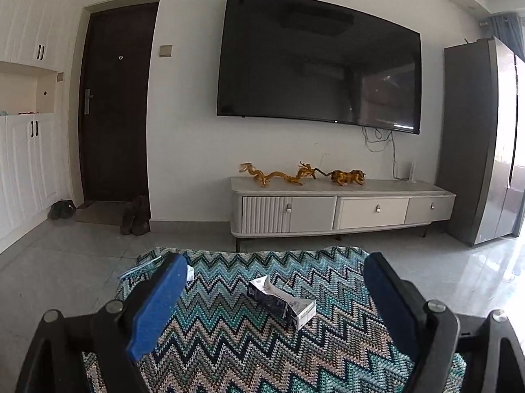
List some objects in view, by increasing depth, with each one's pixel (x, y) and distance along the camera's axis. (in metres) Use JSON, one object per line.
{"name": "white tissue box", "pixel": [297, 311], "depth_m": 0.376}
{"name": "white tv cabinet", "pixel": [320, 206], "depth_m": 1.521}
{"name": "dark shoe", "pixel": [140, 225], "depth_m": 1.604}
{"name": "golden dragon figurine", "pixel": [305, 170], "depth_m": 1.625}
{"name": "golden dragon figurine", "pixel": [342, 178], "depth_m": 1.657}
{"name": "dark shoe", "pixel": [131, 211], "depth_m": 1.685}
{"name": "dark shoe", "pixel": [68, 208], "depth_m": 1.696}
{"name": "dark brown door", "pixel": [113, 82], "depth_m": 1.851}

